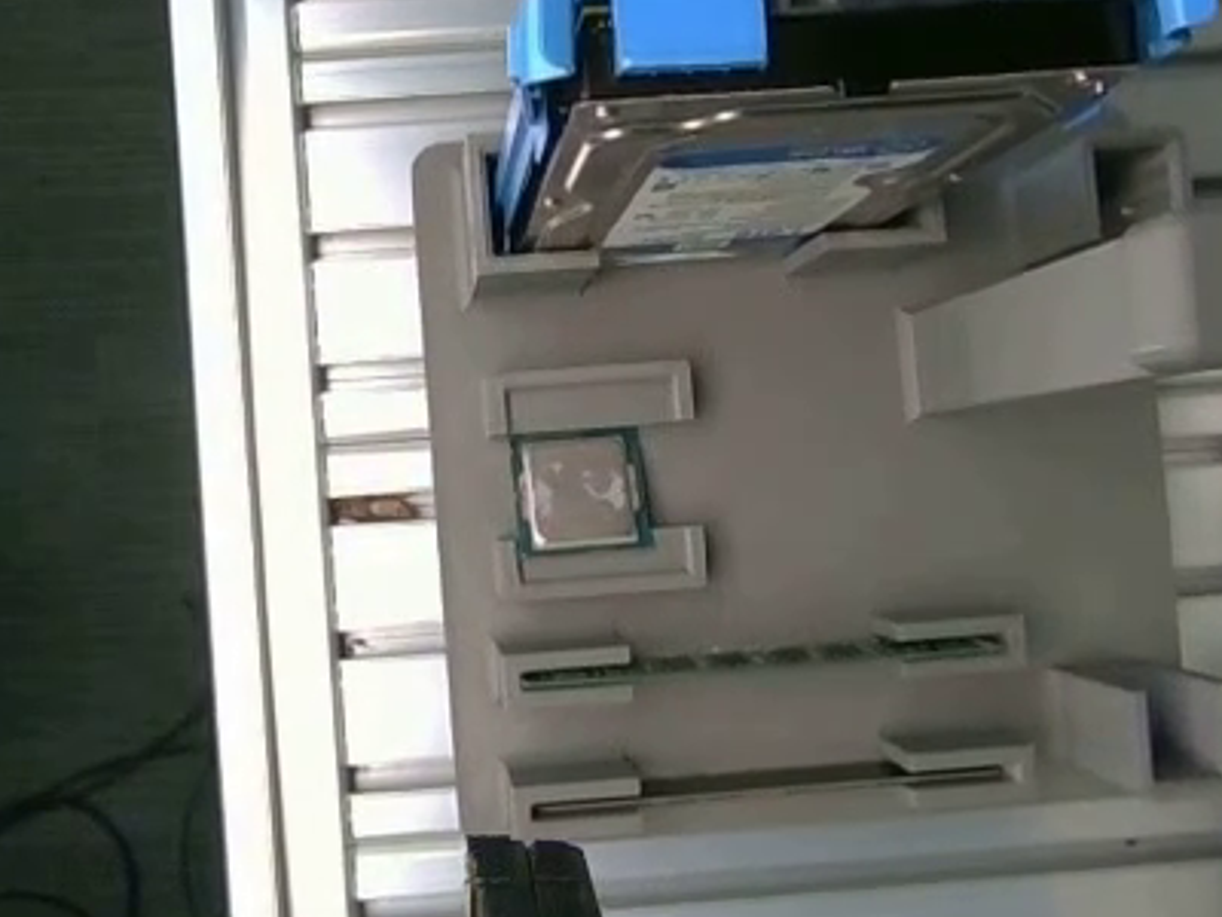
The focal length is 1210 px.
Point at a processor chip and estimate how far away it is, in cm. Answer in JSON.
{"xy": [581, 496], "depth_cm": 34.5}
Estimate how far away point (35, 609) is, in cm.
118.4
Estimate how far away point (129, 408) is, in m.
1.193
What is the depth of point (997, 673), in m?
0.355
